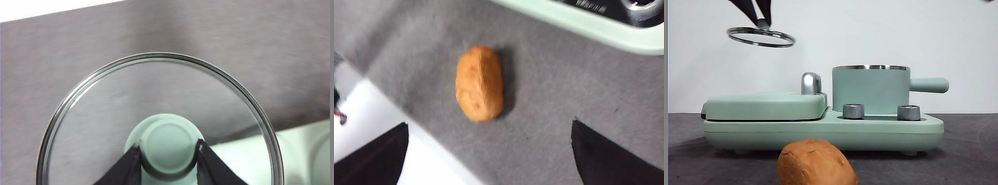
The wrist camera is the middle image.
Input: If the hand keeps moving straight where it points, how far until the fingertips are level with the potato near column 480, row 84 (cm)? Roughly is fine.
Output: 19 centimeters
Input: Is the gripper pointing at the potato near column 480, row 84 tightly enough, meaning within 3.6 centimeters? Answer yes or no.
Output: No
